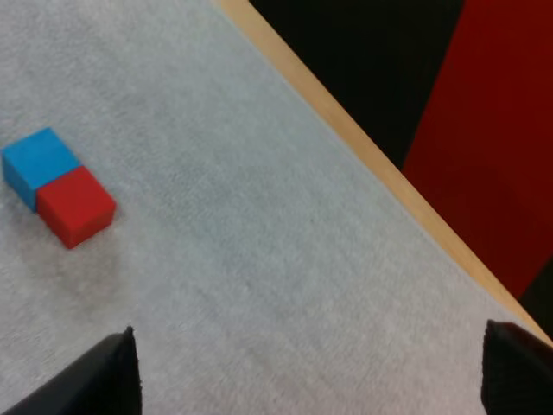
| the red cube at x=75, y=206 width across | 2.0in |
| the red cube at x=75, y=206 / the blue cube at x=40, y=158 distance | 1.7in |
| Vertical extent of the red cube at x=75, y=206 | 1.6in |
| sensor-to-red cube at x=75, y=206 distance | 14.6in |
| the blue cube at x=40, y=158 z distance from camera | 14.8in |
